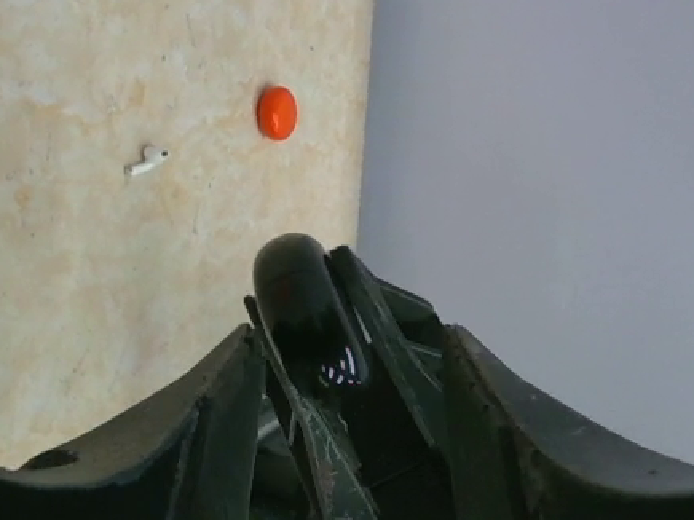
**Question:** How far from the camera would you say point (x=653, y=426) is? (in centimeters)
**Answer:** 76 centimeters

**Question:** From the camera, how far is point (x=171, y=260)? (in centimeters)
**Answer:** 47 centimeters

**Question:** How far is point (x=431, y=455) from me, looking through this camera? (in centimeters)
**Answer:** 22 centimeters

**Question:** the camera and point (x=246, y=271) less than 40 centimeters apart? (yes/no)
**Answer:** no

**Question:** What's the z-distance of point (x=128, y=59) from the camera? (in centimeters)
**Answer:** 41 centimeters

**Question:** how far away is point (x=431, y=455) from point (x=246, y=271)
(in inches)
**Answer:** 15 inches

